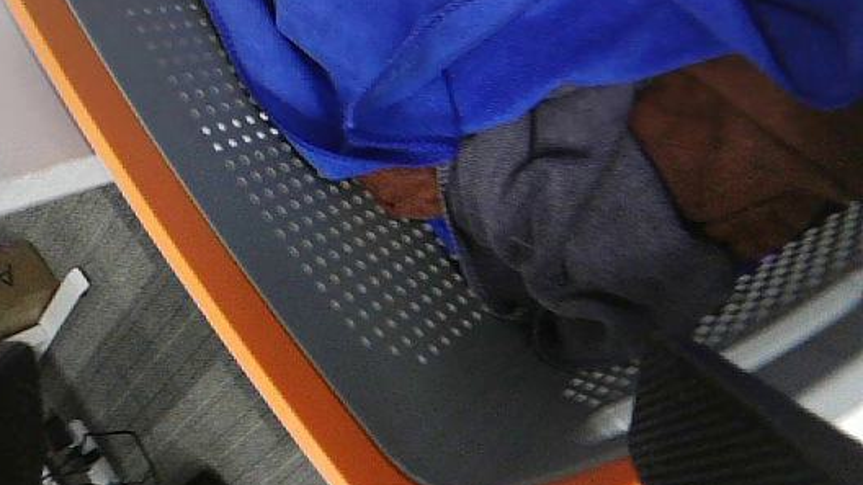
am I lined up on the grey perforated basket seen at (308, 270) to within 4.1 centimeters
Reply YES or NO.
NO
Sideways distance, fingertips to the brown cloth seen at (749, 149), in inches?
right: 6.6 inches
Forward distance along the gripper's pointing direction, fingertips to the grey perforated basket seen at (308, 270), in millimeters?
227 millimeters
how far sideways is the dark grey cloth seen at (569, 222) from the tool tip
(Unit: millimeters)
right: 106 millimeters
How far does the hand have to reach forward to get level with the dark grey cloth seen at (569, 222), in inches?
8.8 inches
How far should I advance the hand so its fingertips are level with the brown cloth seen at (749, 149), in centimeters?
20.6 centimeters
